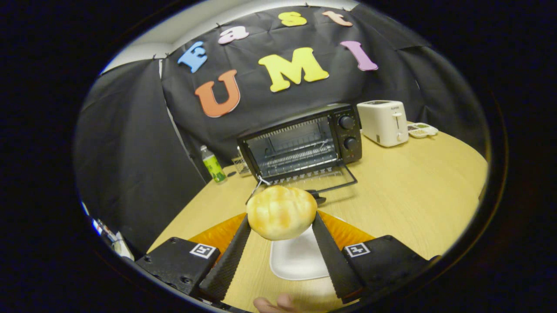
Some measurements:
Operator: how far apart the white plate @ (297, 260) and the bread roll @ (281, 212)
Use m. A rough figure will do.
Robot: approx 0.14 meters
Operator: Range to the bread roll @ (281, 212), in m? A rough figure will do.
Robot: The bread roll @ (281, 212) sits about 0.11 meters away.
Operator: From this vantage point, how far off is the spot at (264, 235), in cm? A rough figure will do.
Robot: Roughly 11 centimeters.
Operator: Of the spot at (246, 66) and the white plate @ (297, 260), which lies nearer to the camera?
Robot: I'd say the white plate @ (297, 260).
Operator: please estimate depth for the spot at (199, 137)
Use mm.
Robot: Maybe 807 millimeters.
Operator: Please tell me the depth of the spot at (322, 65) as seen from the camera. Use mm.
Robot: Roughly 600 millimeters from the viewpoint.
